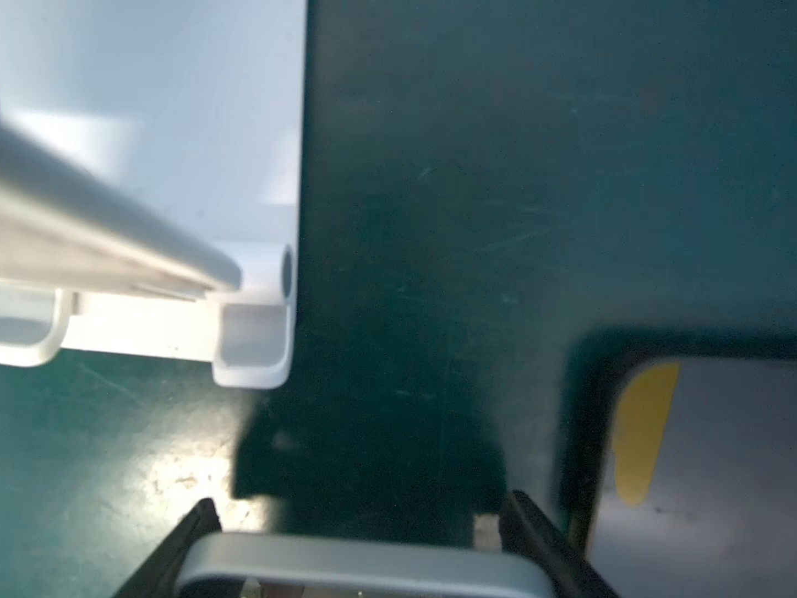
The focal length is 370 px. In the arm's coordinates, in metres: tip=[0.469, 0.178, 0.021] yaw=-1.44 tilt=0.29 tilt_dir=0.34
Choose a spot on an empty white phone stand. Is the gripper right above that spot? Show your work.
Empty white phone stand: at (163, 171)
Going straight down, the gripper lands at: (349, 496)
Error right in the image ~ -0.042 m
Error up in the image ~ 0.079 m
Image right, in the arm's axes = (cos(yaw), sin(yaw)) = (cos(-1.44), sin(-1.44)) = (0.130, -0.991)
Image up, in the arm's axes = (-sin(yaw), cos(yaw)) = (0.991, 0.130)
Move = error right * image right + error up * image up = -0.042 * (0.130, -0.991) + 0.079 * (0.991, 0.130) = (0.073, 0.052) m
New position = tip + move = (0.469, 0.178) + (0.073, 0.052) = (0.542, 0.230) m
Distance to move = sqrt(0.073**2 + 0.052**2) = 0.090 m
Lined up (within 0.02 m)? 0.090 >= 0.02, so no
